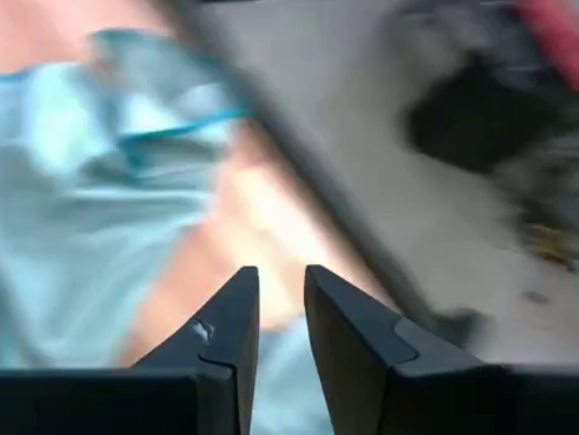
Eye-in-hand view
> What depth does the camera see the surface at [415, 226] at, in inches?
approximately 81.3 in
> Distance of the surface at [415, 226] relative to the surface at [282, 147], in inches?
approximately 69.5 in
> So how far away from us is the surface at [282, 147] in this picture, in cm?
approximately 41.7 cm
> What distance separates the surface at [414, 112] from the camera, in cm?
approximately 240.2 cm
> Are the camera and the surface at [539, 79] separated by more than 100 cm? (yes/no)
yes
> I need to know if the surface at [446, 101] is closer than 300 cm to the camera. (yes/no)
yes
